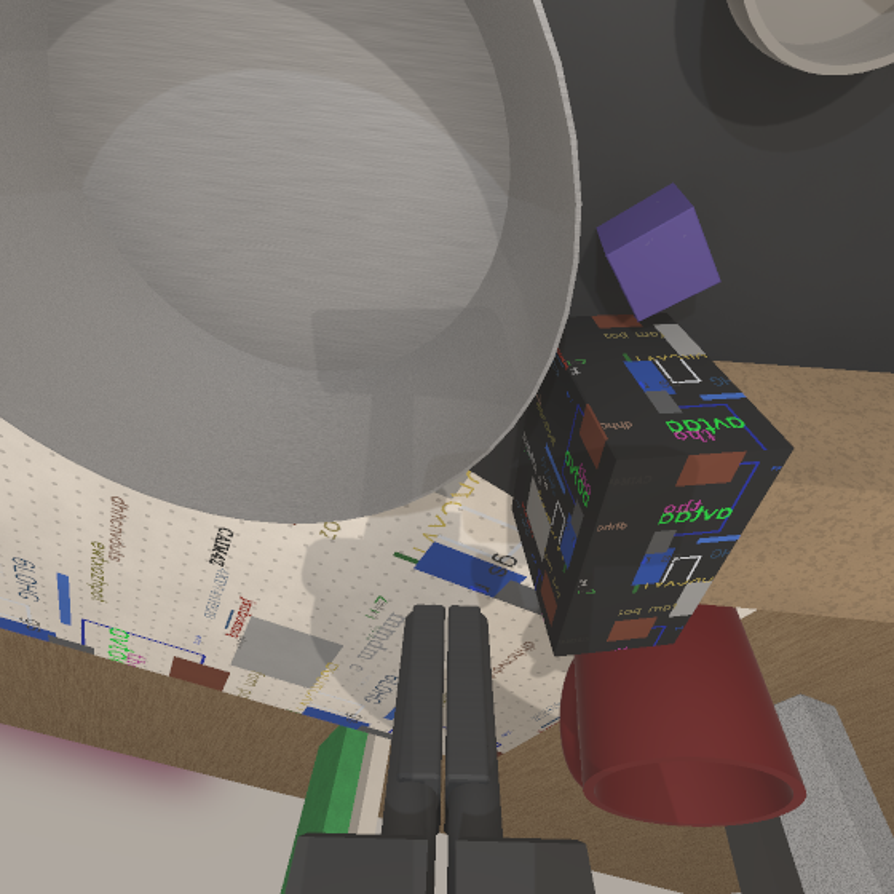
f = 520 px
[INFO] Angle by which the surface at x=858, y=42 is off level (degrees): 80
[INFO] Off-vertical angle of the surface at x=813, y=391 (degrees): 0
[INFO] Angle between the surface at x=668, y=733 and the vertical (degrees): 1
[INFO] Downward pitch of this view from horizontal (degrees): 49
